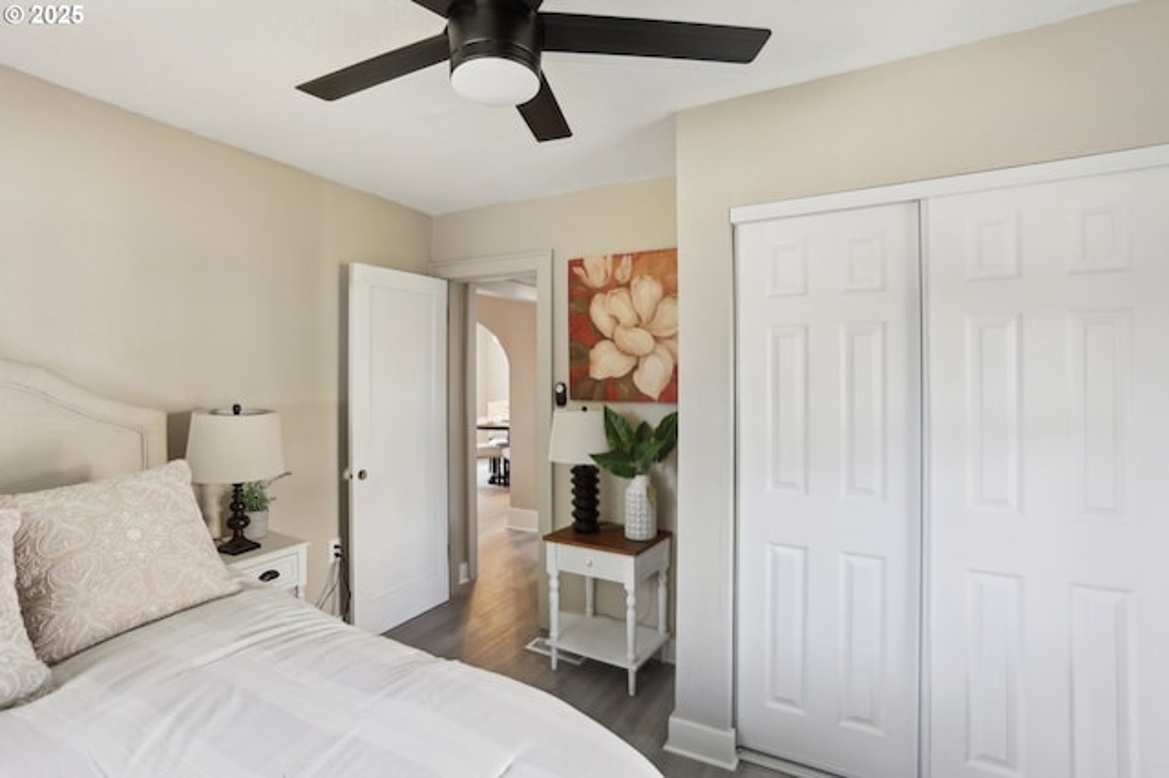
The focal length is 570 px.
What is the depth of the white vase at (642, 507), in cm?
274.6
